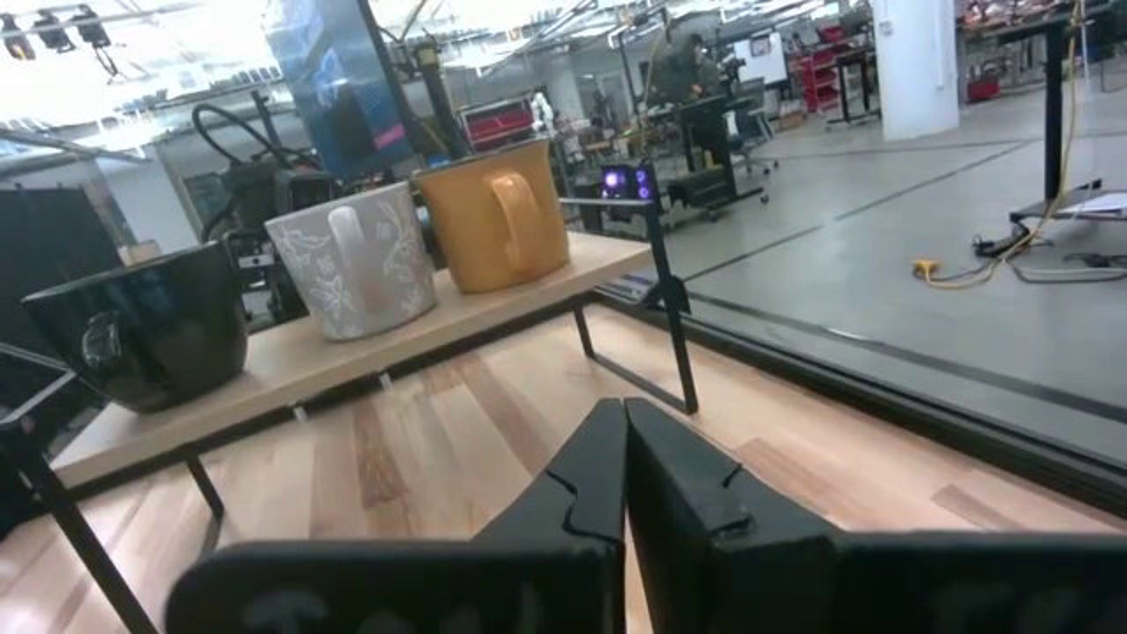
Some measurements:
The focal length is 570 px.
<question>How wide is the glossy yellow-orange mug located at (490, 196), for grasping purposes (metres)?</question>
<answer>0.092m.</answer>
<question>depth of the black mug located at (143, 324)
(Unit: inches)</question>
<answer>12.6in.</answer>
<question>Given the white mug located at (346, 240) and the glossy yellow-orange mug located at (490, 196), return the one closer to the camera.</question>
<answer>The white mug.</answer>
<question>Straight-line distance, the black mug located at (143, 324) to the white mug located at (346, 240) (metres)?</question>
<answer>0.122m.</answer>
